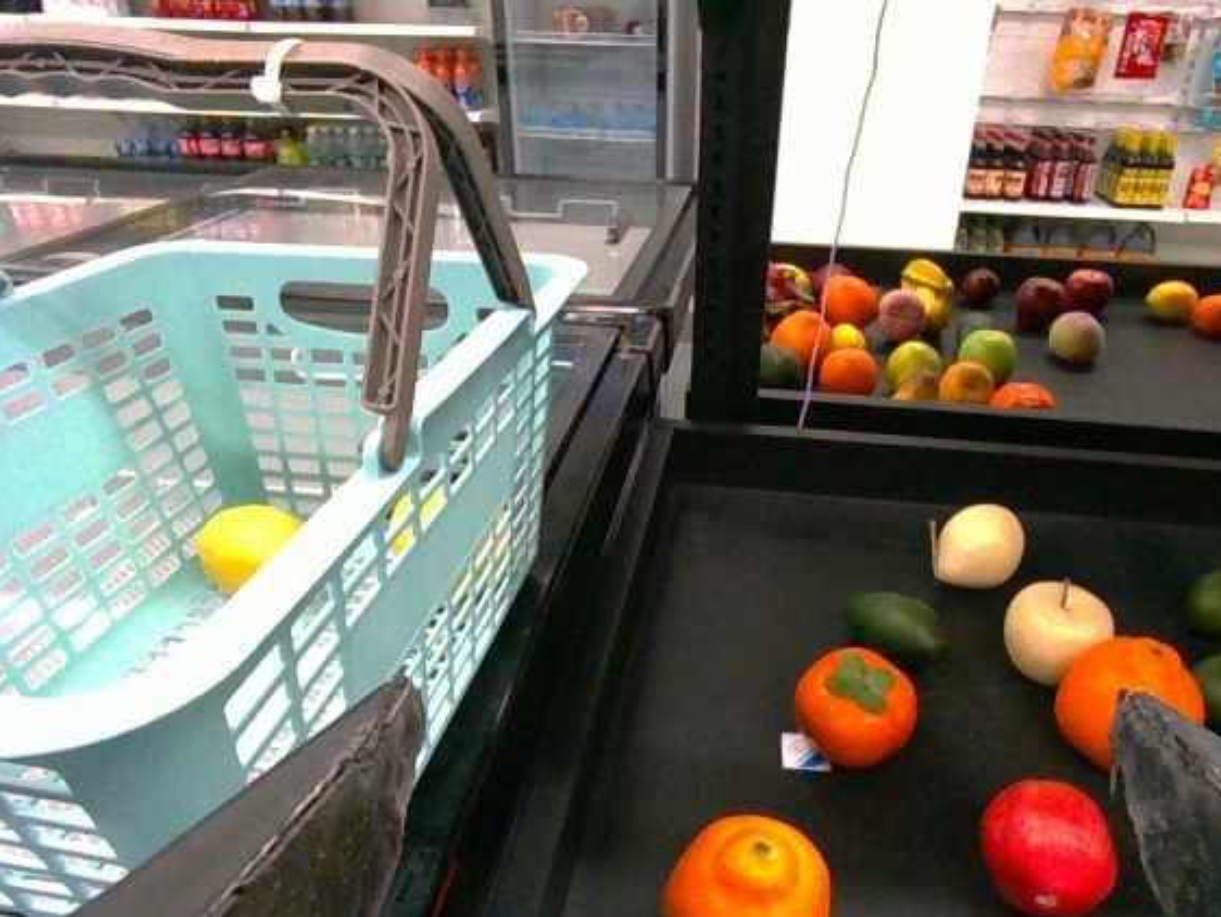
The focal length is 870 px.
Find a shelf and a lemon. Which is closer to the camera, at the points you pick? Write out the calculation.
Shelf: at (691, 718), depth ≈ 66.4 cm
Lemon: at (244, 546), depth ≈ 49.0 cm
Compare the depths: 49.0 < 66.4
Answer: lemon
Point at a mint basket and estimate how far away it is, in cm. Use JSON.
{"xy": [129, 694], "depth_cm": 18.6}
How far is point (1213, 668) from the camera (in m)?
0.677
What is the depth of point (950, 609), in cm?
78.6
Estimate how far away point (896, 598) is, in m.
0.724
